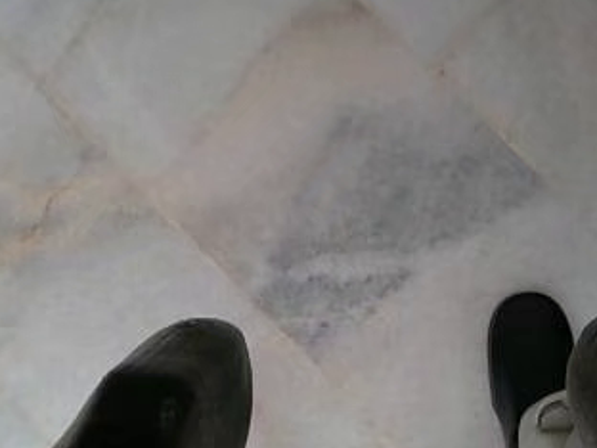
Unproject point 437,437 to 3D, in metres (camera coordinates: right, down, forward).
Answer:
(0.118, 0.182, 0.646)

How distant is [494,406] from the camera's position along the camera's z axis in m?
0.63

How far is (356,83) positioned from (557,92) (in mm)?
169

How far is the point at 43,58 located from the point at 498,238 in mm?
443

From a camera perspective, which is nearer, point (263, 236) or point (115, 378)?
point (115, 378)

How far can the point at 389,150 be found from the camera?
2.201 feet

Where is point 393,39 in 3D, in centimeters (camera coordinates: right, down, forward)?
(8.1, -15.6, 67.7)

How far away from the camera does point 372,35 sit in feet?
2.23

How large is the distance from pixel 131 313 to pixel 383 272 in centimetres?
23.2

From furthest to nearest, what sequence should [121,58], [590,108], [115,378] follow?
[121,58] > [590,108] > [115,378]

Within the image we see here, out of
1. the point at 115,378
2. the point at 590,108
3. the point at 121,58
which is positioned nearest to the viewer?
the point at 115,378

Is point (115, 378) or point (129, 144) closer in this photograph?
point (115, 378)

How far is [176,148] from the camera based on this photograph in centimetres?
71.3

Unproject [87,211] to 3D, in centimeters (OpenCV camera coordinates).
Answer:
(-19.1, -1.0, 72.9)

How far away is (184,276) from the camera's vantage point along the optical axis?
0.70 m

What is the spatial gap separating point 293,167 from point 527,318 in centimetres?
23.7

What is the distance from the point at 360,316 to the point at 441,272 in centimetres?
7.9

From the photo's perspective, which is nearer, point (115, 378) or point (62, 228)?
point (115, 378)

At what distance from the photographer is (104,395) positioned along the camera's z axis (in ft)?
0.24

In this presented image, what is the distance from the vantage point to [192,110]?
712 mm

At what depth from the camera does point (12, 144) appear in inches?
29.51

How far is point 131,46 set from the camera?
728mm

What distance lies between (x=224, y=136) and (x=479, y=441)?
1.129 feet
